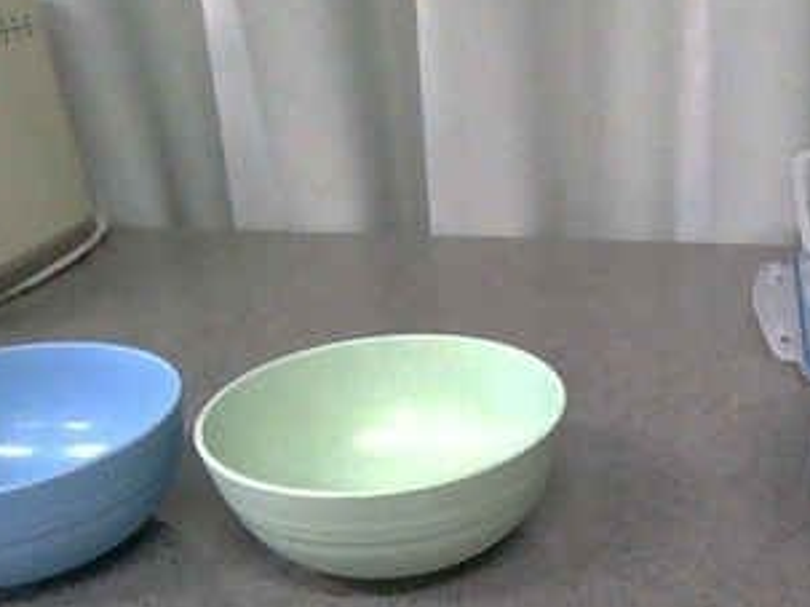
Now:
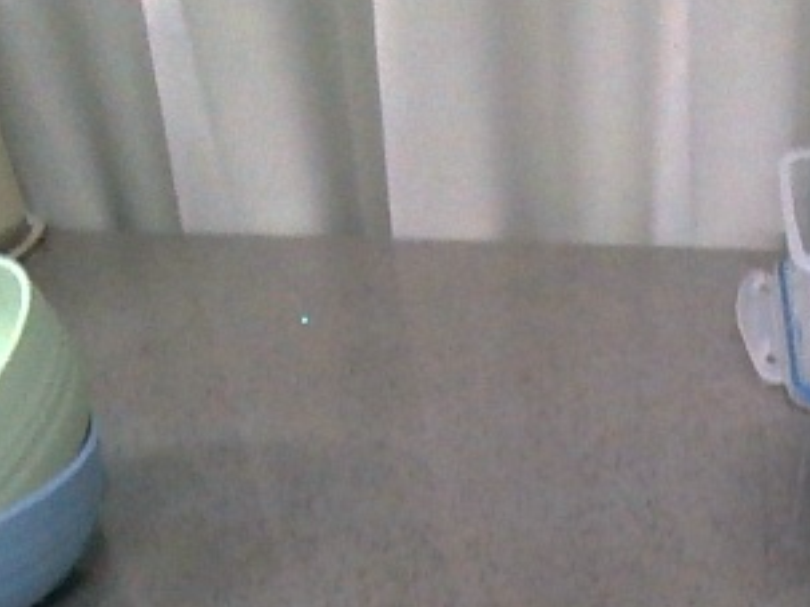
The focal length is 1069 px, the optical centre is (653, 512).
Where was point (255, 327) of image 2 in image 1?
[307, 313]
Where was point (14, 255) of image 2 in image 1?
[83, 250]
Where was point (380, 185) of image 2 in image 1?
[420, 186]
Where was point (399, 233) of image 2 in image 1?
[438, 230]
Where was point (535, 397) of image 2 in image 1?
[567, 373]
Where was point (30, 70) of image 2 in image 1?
[99, 79]
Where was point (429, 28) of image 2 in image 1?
[468, 38]
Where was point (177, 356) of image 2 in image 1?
[237, 338]
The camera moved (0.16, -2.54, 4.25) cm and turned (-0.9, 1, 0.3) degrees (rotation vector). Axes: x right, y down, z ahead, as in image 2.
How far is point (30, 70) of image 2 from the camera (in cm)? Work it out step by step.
Same point in image 1: (99, 79)
Lens distortion: too large to triangulate
Depth ≈ 68.5 cm
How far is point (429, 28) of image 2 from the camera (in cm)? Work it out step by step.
Same point in image 1: (468, 38)
Lens distortion: small
Corrected for the turn = (468, 38) rotated by (0.9, -1, -0.3) degrees = (445, 17)
Parallax in x = 445 − 429 = 16 px
Pixels from centre = 445 − 653 = -208 px
Depth = (focal length × move right − pixels from centre × move ahead) ÷ parallax = (1069 × 0.16 − (-208) × 4.25) ÷ 16 = (171.04 − (-884)) ÷ 16 = 1055.04 ÷ 16 = 65.9 cm
